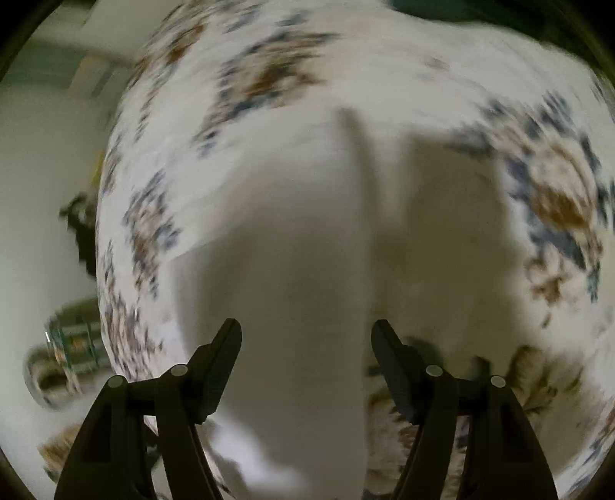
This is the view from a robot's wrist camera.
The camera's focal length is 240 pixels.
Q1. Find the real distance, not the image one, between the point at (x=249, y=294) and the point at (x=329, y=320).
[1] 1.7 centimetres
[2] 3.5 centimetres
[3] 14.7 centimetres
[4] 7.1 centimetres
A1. [4] 7.1 centimetres

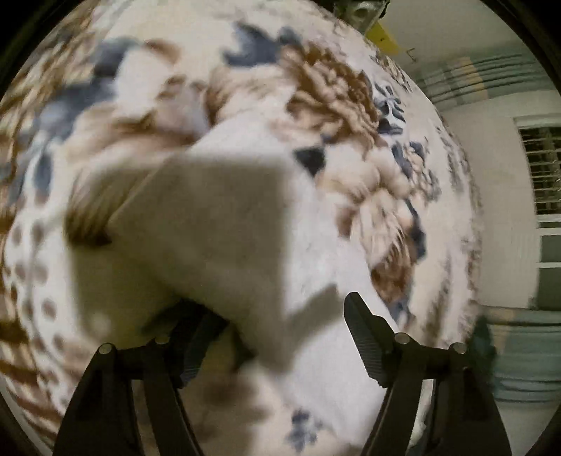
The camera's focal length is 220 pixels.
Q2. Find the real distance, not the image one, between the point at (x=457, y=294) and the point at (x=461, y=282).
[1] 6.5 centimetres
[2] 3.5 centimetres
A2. [1] 6.5 centimetres

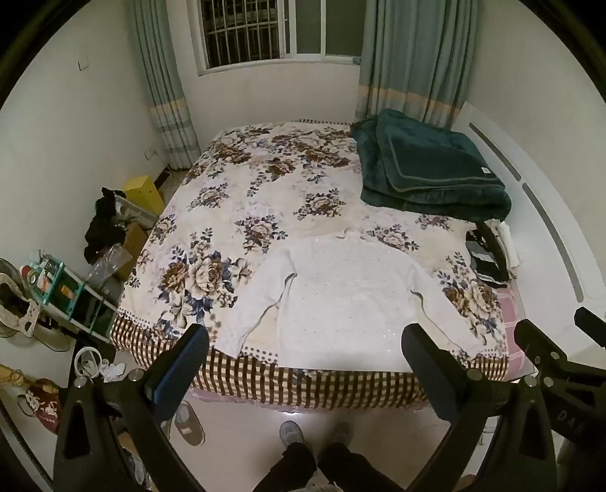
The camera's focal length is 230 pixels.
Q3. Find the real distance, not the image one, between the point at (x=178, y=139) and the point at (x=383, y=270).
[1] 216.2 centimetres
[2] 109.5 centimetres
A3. [1] 216.2 centimetres

